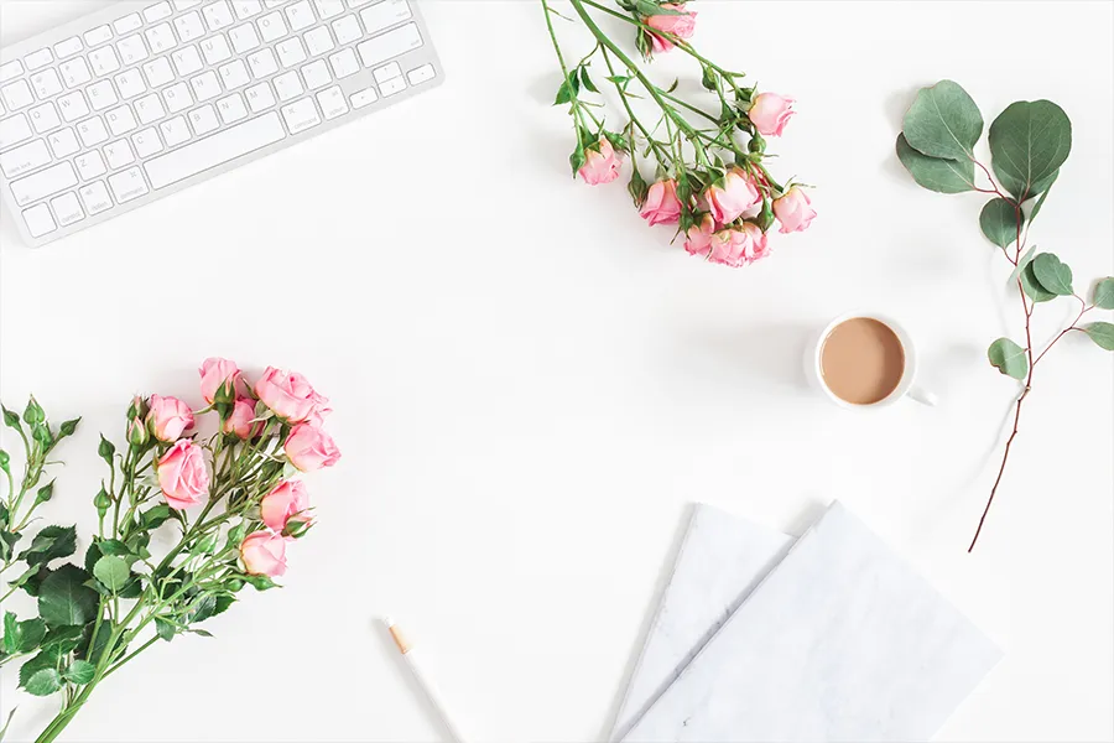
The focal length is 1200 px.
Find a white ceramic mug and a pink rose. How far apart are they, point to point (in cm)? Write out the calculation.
White ceramic mug: pixel (905, 377), depth ≈ 77.7 cm
Pink rose: pixel (290, 395), depth ≈ 72.9 cm
Gap in the image plane ≈ 38.6 cm
Depth gap = 77.7 - 72.9 = 4.8 cm
Total distance = √(gap in the image plane² + depth gap²) = √(38.6² + 4.8²) = 38.9 cm
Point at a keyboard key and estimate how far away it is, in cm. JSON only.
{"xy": [214, 150], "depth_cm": 76.6}
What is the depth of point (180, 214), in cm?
78.5
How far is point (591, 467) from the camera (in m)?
0.811
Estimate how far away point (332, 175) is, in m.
0.790
